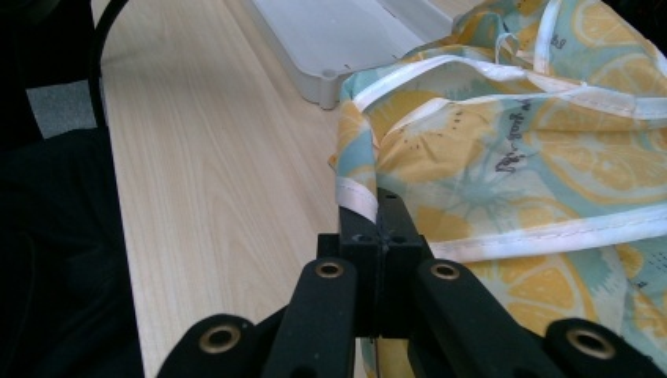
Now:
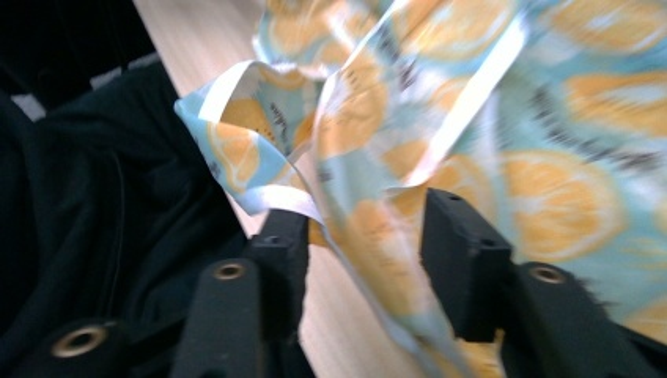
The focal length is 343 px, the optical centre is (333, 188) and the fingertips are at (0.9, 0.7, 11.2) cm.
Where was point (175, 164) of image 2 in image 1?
[99, 253]
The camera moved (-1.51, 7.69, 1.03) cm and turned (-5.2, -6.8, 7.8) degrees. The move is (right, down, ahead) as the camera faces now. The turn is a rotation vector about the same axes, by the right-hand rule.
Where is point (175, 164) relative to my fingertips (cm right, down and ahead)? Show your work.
In image 1: (99, 253)
Lens distortion: small
With the camera's turn undone = (99, 253) rotated by (5.2, 6.8, -7.8) degrees = (165, 244)
Shift in y = 244 - 164 = 80 px
Pixels from centre = 244 - 188 = 56 px
Depth = (focal length × move down - pixels from centre × move ahead) / shift = (343 × 7.69 - 56 × 1.03) / 80 = (2637.67 - 57.68) / 80 = 2579.99 / 80 = 32.2 cm
Right of the camera = (x - centre x) × depth / focal length = (175 - 333) × 32.2 / 343 = -14.8 cm
Down from the camera = (y - centre y) × depth / focal length = (164 - 188) × 32.2 / 343 = -2.3 cm
From the fingertips = (right, down, depth) - fingertips = (-14.8, -2.3, 32.2) - (0.9, 0.7, 11.2) = (-15.7, -3.0, 21.0) cm
Would the fingertips close on that exact spot? no
